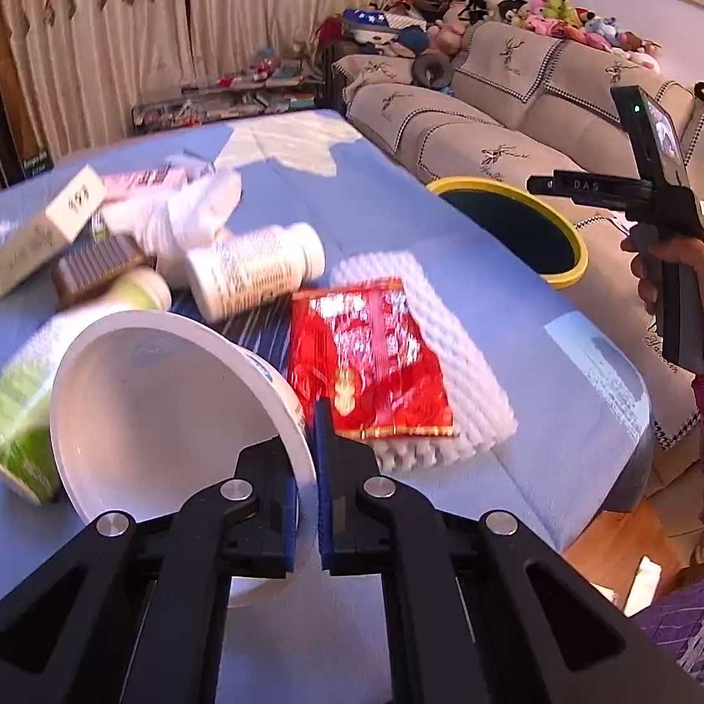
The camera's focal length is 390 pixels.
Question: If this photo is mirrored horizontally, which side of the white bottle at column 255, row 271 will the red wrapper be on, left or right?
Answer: left

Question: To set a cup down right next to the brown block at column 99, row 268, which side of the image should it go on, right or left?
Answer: left

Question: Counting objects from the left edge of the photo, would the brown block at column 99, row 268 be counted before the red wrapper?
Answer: yes

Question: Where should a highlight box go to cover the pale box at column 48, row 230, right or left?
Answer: left

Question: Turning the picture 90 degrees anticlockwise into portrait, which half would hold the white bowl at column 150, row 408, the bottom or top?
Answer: bottom

